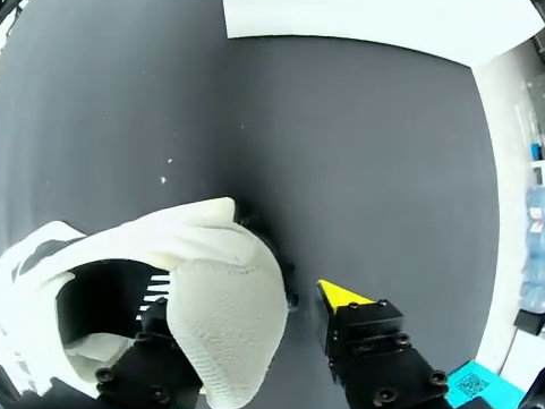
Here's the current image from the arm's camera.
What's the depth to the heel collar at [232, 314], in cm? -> approx. 7.2 centimeters
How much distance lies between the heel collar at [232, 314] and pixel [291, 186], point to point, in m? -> approx. 0.113 meters
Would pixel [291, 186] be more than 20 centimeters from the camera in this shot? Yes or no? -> no
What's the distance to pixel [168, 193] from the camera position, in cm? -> approx. 16.1 centimeters
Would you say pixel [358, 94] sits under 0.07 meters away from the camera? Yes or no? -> no
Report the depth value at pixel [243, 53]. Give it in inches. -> approx. 6.5 inches
